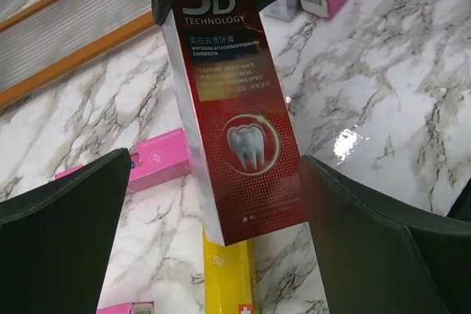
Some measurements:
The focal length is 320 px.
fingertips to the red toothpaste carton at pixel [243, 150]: 2.5 centimeters
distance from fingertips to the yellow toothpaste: 12.6 centimeters
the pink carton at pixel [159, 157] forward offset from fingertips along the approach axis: 8.7 centimeters
